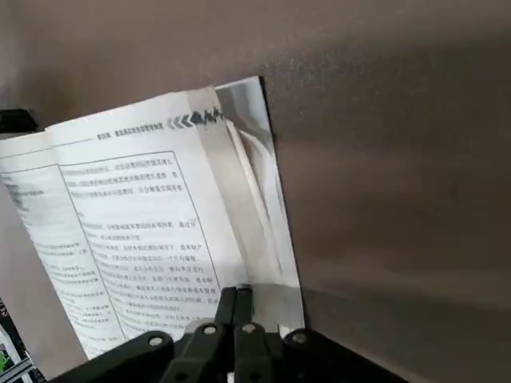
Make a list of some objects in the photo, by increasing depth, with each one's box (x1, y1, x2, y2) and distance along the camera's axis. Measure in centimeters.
1. open book: [0, 88, 303, 357], 17.3 cm
2. black plastic object: [0, 109, 38, 134], 24.9 cm

